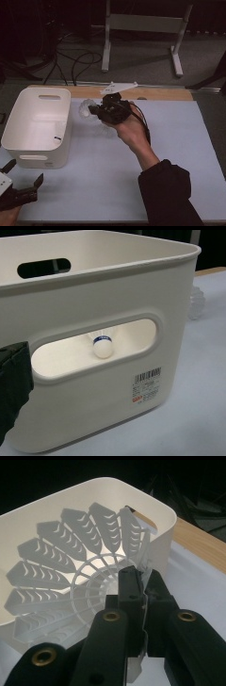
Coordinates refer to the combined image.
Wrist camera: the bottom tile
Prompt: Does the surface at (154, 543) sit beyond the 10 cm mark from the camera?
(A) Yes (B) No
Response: (A)

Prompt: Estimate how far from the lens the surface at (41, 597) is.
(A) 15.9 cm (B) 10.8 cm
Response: (A)

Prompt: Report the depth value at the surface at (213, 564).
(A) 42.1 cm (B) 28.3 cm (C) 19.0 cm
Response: (A)

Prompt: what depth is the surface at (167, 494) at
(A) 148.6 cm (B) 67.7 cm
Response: (A)

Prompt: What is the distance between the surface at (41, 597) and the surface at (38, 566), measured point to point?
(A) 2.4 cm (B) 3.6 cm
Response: (A)

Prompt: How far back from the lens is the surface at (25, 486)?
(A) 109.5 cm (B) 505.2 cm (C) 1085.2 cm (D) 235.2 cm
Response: (A)

